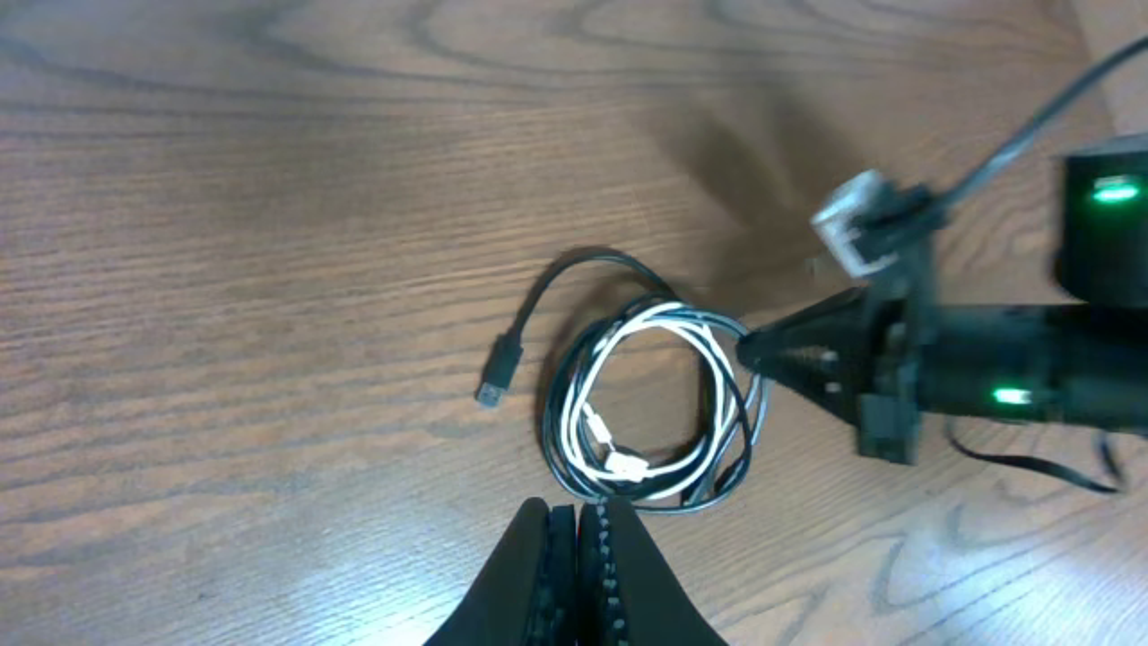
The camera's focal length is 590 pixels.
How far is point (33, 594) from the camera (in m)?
0.246
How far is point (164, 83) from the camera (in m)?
0.296
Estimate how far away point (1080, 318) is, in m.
0.256
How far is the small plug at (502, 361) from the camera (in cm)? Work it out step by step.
Physical span: about 4.5 cm
Endpoints: (484, 406), (514, 335)
Apparent span = sqrt((514 - 484)^2 + (406 - 335)^2) = 77 px
Distance from the camera = focal length * physical span / apparent span = 590 * 4.5 / 77 = 34.5 cm
